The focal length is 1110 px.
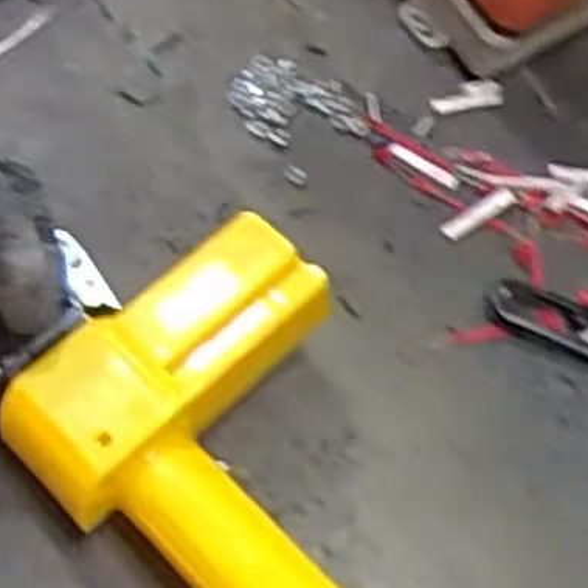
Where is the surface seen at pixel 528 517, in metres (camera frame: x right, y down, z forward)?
(0.087, 0.083, 0.413)

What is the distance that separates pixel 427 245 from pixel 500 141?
5.8 centimetres

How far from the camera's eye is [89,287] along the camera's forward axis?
16.43 inches

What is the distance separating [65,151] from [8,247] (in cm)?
11.6

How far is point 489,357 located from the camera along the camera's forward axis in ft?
1.428

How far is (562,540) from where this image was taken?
409mm

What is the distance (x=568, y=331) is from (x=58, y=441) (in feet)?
0.665

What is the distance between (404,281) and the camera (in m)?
0.448

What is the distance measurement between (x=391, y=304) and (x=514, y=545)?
0.103 m

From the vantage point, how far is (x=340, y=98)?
0.481 m

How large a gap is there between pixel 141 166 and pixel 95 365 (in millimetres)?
117

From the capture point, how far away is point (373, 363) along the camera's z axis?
432 mm

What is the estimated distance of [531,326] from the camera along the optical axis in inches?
17.28

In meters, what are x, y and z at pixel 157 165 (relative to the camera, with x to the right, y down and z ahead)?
(-0.057, -0.054, 0.463)

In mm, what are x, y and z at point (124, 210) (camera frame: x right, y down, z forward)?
(-69, -34, 455)

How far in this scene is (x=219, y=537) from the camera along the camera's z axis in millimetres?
353

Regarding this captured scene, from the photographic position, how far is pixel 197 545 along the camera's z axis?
352 mm
